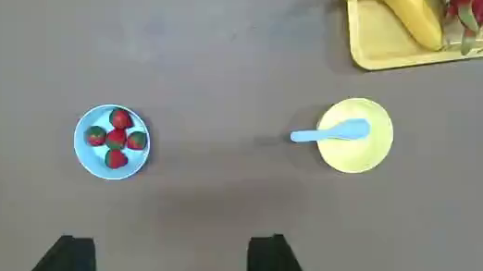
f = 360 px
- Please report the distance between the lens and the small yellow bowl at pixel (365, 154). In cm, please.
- 57.9 centimetres
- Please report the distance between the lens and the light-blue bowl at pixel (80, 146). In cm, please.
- 57.0 centimetres
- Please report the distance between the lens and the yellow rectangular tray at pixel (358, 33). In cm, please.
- 55.2 centimetres
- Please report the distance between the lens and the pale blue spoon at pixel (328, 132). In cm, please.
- 55.9 centimetres
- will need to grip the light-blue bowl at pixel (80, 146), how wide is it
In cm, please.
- 12.2 centimetres
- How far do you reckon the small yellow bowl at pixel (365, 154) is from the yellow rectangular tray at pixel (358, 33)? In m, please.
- 0.193 metres
